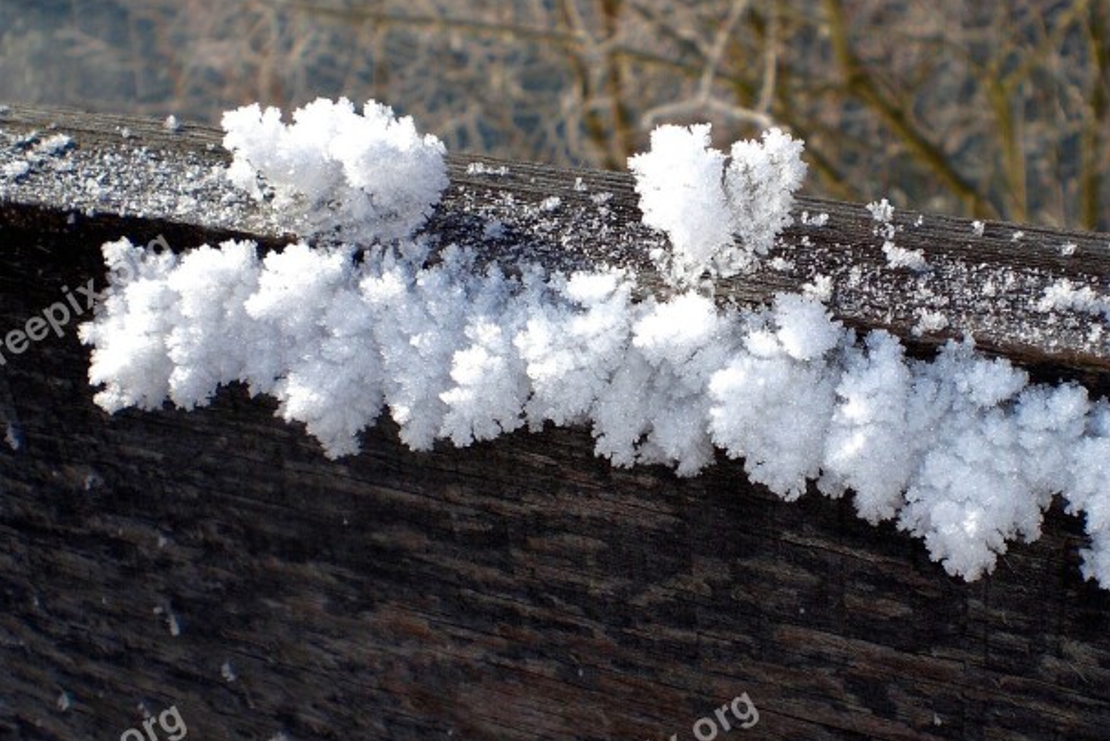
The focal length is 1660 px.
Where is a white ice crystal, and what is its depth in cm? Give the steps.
Location: (339, 167)
Endpoints: (225, 139), (441, 193)
Size in the image = sqrt((441 - 225)^2 + (193 - 139)^2) = 223 px
Real size: about 4.5 cm
Distance = focal length * real size / size in the image = 1660 * 4.5 / 223 = 33.5 cm
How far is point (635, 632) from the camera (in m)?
0.35
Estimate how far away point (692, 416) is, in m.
0.31
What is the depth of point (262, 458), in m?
0.37
